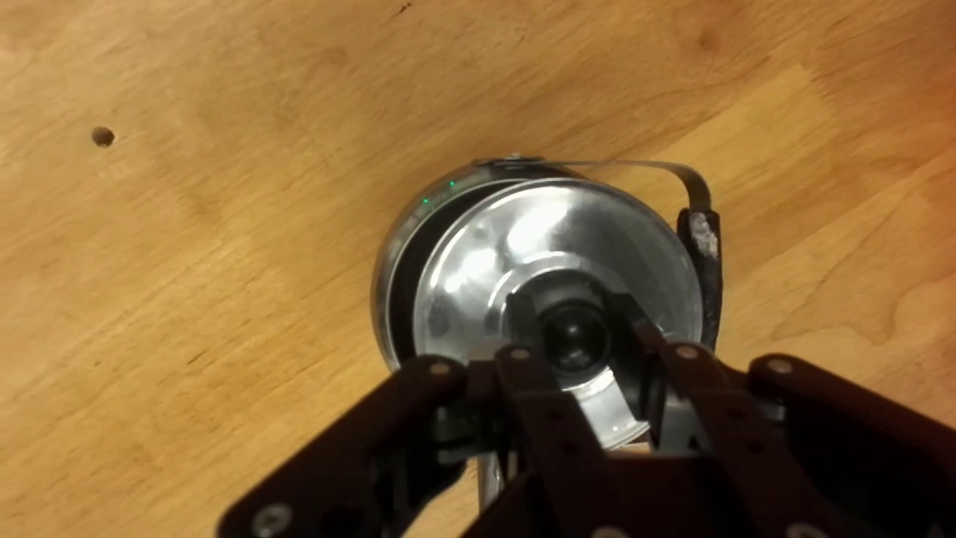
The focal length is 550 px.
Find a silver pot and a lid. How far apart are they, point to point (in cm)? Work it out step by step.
Silver pot: pixel (516, 226), depth ~ 17.5 cm
Lid: pixel (559, 226), depth ~ 17.4 cm
Difference in the image plane ~ 1.4 cm
Depth difference = 17.5 - 17.4 = 0.1 cm
Distance = sqrt(difference in the image plane**2 + depth difference**2) = sqrt(1.4**2 + 0.1**2) = 1.4 cm
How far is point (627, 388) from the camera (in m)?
0.16
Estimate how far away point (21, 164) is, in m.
0.25
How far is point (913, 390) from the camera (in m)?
0.29
